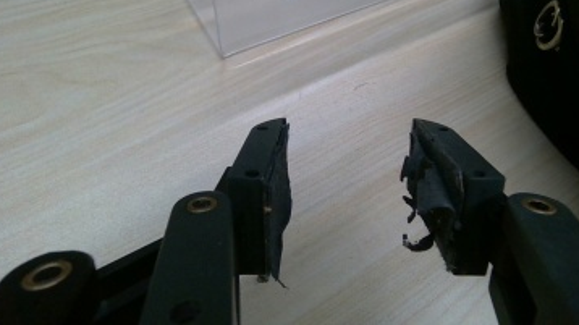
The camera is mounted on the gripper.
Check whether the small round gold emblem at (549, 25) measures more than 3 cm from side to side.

Nope

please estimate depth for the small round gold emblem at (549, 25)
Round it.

Approx. 16 cm

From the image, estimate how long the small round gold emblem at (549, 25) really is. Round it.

Approx. 2 cm

